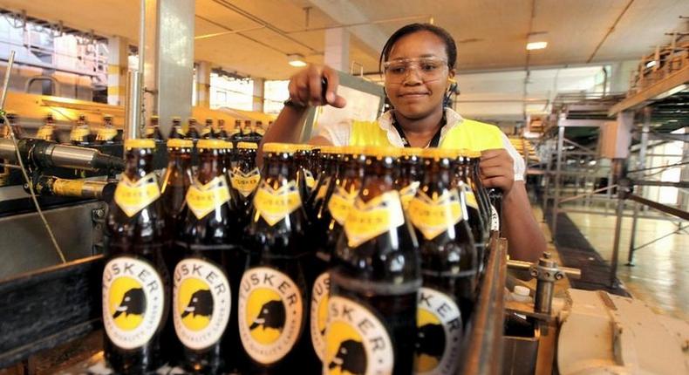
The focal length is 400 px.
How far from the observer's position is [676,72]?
8.59ft

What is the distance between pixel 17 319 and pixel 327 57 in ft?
21.9

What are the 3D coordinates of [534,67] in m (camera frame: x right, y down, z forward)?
(4.78, -3.02, 10.16)

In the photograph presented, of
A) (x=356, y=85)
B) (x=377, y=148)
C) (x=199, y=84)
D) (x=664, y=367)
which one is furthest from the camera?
(x=199, y=84)

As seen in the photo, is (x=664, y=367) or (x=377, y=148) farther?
(x=664, y=367)

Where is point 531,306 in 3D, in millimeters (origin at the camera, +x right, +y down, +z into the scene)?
(476, 303, 1026)

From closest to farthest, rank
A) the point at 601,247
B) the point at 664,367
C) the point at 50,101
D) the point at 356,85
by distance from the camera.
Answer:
1. the point at 664,367
2. the point at 356,85
3. the point at 50,101
4. the point at 601,247

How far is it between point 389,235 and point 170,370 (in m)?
0.41

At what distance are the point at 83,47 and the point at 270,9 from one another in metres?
5.98

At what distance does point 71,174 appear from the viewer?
1.59 m

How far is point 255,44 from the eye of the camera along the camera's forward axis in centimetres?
870

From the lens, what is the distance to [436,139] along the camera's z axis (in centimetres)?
163

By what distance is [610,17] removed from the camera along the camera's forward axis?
6.54m

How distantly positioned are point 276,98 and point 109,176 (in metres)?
12.7

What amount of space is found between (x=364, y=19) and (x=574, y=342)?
6.93 m

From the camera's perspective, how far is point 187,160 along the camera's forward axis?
711 mm

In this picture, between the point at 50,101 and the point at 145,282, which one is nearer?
the point at 145,282

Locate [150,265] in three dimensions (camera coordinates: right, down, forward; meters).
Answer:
(-0.29, 0.12, 0.61)

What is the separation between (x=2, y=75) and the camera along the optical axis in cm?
762

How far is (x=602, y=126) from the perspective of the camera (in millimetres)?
5707

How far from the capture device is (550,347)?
1091 mm

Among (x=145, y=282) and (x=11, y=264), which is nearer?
(x=145, y=282)

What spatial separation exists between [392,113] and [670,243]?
6.54 meters
